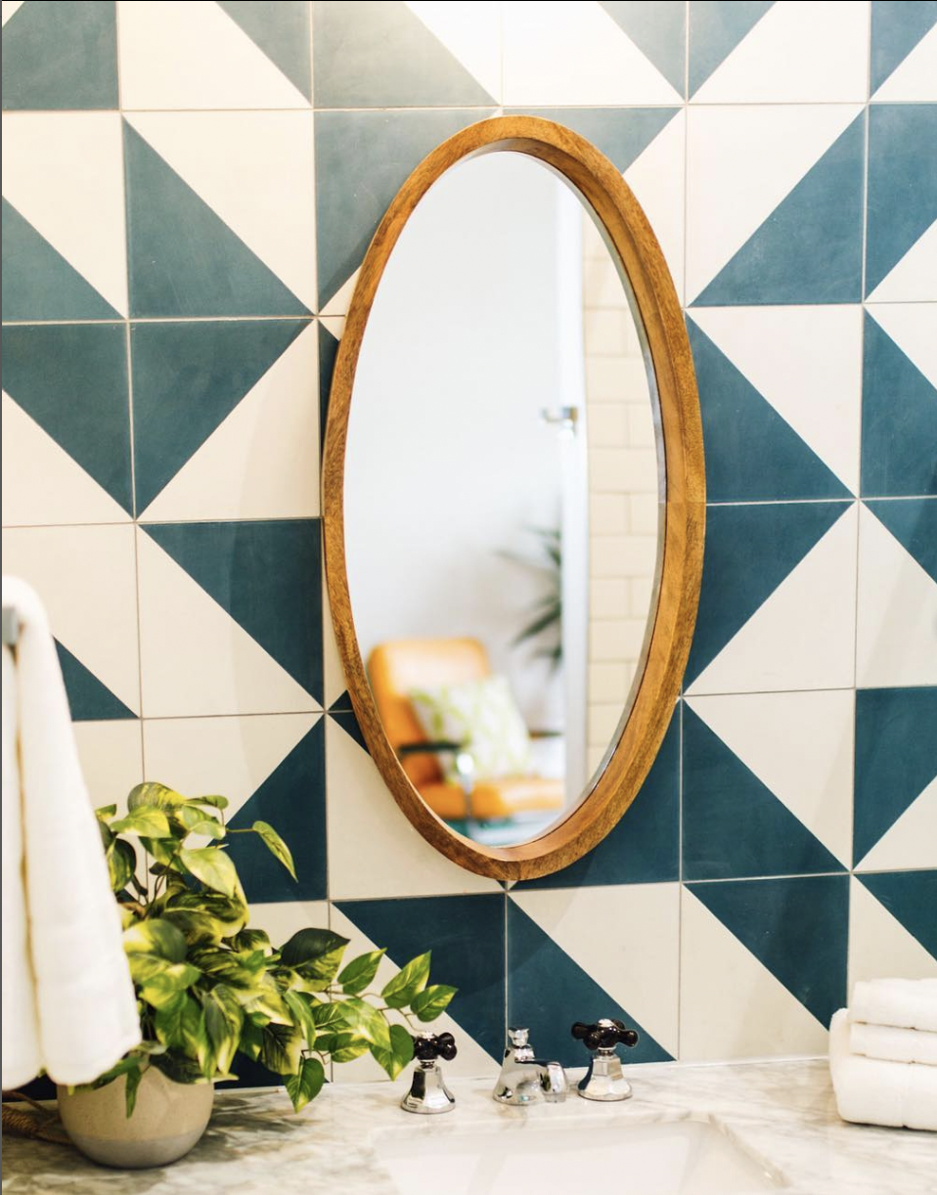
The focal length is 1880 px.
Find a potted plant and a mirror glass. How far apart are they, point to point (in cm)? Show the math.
Potted plant: at (224, 987), depth ≈ 174.7 cm
Mirror glass: at (502, 501), depth ≈ 197.0 cm
Gap in the image plane ≈ 53.2 cm
Depth gap = 197.0 - 174.7 = 22.3 cm
Distance = √(gap in the image plane² + depth gap²) = √(53.2² + 22.3²) = 57.7 cm
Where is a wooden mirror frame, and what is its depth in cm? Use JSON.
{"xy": [676, 499], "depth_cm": 201.4}
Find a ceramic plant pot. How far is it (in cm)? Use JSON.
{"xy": [147, 1124], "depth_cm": 179.0}
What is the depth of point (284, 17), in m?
1.934
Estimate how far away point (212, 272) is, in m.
1.943
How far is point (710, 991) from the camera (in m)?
2.068
